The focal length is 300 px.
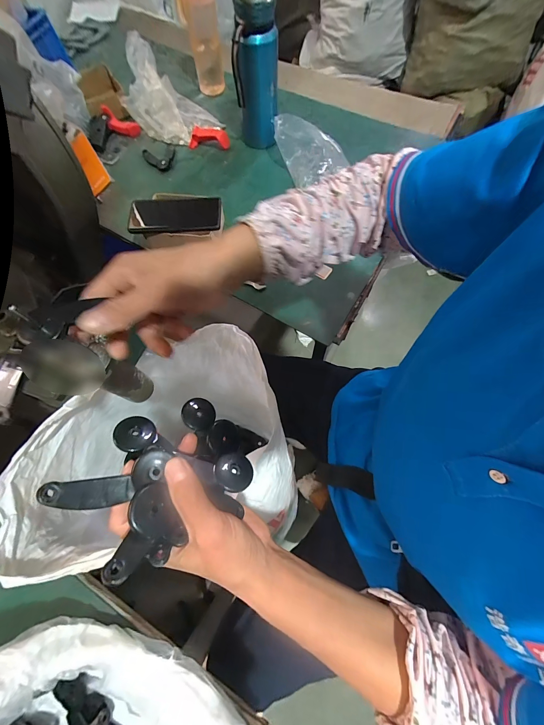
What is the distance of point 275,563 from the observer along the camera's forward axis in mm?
245

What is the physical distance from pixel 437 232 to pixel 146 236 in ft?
1.471

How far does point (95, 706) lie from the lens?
0.317 metres

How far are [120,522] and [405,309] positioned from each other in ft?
5.584

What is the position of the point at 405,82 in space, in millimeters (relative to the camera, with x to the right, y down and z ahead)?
(669, -1402, 1498)

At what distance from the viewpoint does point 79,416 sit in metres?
0.484

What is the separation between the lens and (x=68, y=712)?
1.038 ft

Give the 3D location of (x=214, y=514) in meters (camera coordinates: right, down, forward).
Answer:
(-0.044, 0.115, 0.226)

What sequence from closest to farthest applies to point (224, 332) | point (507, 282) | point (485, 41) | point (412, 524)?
point (507, 282) → point (412, 524) → point (224, 332) → point (485, 41)

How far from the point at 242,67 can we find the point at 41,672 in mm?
854

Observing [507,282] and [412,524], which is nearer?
[507,282]

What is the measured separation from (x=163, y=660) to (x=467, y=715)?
0.290m

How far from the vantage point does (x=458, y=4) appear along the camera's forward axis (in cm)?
102.0

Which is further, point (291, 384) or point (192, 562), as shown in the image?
point (291, 384)

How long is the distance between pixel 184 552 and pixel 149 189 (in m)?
0.634

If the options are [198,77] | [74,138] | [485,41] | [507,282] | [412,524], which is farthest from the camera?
[485,41]

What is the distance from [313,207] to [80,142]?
1.536ft

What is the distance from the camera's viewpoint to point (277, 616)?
0.232 metres

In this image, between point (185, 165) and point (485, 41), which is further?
point (485, 41)

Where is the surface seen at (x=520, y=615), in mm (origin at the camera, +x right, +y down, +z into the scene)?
(147, 150, 177)

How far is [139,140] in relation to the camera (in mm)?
633

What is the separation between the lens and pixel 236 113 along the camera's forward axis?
2.263 feet

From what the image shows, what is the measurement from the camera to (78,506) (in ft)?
0.685
